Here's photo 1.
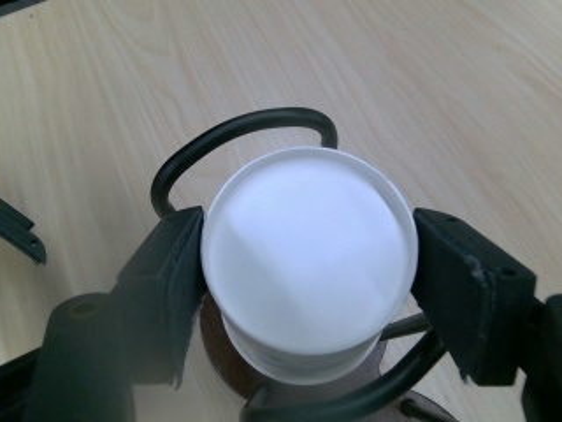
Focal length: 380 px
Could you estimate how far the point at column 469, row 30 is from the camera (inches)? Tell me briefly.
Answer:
I'd estimate 11.9 inches.
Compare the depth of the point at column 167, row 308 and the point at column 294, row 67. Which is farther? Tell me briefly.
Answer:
The point at column 294, row 67 lies farther out.
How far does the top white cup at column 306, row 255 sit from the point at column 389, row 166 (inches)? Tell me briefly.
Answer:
It's about 7.6 inches.
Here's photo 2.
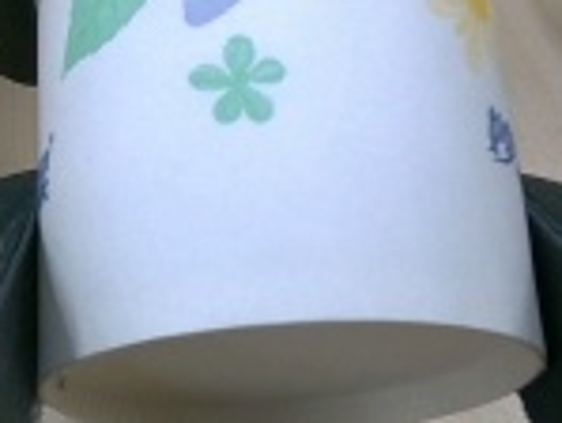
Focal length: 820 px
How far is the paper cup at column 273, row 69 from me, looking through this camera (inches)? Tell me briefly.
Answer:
2.8 inches.
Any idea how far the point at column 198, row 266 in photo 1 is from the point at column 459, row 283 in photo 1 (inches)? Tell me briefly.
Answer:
About 2.2 inches, straight-line.
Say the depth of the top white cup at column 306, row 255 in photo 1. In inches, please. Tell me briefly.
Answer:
Depth: 3.2 inches.
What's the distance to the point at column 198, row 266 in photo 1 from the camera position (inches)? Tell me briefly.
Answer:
3.6 inches from the camera.
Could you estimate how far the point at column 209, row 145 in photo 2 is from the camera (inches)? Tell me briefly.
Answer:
About 2.7 inches.
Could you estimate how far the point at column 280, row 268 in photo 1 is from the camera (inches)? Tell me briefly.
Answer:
It's 3.2 inches away.
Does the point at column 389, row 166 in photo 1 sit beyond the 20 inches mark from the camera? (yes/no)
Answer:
No.
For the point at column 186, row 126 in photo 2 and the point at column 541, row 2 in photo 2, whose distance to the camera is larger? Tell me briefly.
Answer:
the point at column 541, row 2 in photo 2
